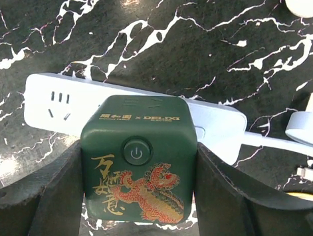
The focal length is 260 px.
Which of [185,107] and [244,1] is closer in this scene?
[185,107]

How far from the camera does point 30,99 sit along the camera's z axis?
20.2 centimetres

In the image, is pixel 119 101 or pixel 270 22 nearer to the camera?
pixel 119 101

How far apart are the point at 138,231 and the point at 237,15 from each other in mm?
214

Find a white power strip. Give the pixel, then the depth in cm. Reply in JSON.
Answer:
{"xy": [54, 106], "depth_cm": 20.2}

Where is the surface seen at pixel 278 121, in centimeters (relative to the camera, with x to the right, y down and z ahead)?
(10.1, 0.2, 22.2)

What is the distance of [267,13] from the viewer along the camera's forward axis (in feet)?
0.66

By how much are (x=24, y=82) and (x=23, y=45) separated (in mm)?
33

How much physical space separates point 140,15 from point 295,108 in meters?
0.15

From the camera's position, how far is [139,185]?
0.422 ft

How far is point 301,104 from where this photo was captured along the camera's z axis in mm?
218

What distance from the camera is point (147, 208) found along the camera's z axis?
132 mm

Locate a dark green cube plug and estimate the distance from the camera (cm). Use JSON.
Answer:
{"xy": [139, 163], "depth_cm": 12.4}

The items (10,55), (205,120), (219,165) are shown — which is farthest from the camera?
(10,55)

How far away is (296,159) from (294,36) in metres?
0.10

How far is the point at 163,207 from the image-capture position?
5.19 inches

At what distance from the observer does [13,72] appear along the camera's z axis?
225 mm

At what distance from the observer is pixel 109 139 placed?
123 millimetres

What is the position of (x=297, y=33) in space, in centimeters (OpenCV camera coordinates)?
(11.0, -6.6, 20.4)
